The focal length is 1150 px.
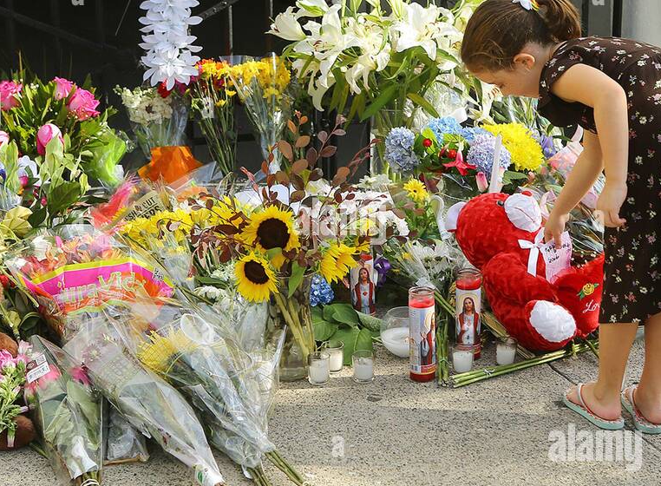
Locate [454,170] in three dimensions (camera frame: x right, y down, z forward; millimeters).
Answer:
(484, -283, 4525)

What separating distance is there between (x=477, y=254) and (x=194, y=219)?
1.02 m

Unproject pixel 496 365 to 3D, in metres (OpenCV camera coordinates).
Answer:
(0.58, 0.43, 4.00)

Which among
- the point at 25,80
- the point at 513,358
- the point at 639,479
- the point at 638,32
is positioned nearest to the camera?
the point at 639,479

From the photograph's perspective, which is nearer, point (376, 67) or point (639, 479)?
point (639, 479)

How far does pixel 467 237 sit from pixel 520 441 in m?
0.94

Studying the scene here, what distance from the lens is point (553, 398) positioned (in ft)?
12.2

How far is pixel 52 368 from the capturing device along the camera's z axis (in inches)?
135

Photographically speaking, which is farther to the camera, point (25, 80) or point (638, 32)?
point (638, 32)

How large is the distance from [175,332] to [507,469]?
1034 mm

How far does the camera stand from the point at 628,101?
3231mm

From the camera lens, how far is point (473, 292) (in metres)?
3.98

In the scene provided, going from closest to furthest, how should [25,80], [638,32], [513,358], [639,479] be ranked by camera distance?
[639,479] < [513,358] < [25,80] < [638,32]

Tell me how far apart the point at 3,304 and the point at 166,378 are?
745mm

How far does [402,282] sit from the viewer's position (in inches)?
177

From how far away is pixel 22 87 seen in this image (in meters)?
4.79

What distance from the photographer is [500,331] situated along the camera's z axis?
160 inches

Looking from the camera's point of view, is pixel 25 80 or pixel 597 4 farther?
pixel 597 4

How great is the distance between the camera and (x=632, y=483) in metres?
3.15

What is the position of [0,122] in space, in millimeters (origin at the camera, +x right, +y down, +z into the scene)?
(-1363, -496, 4789)

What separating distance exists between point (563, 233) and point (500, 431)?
2.52 feet

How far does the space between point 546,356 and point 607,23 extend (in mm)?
3270

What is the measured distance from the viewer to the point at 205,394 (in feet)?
10.8
